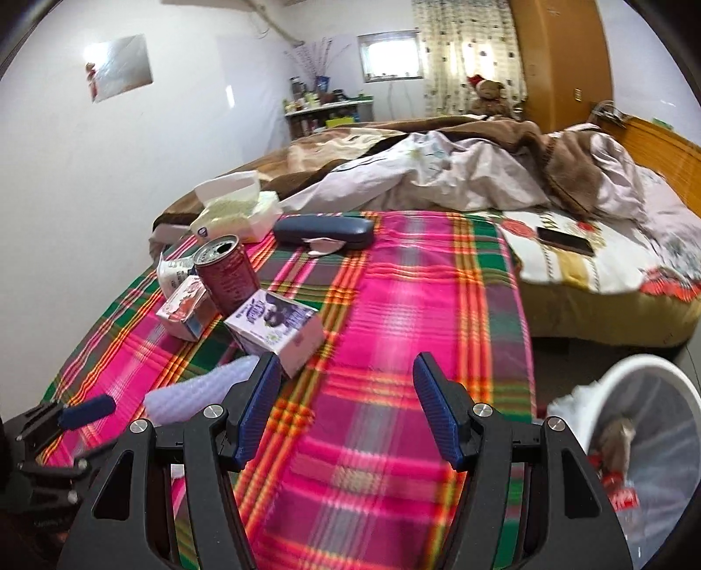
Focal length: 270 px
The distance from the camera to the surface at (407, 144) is 584 mm.
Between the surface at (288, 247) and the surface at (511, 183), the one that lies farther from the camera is the surface at (511, 183).
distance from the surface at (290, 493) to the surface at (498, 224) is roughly 627 mm
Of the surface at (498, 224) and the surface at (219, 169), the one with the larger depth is the surface at (219, 169).
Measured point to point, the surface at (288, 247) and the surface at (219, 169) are 1574 mm apart.
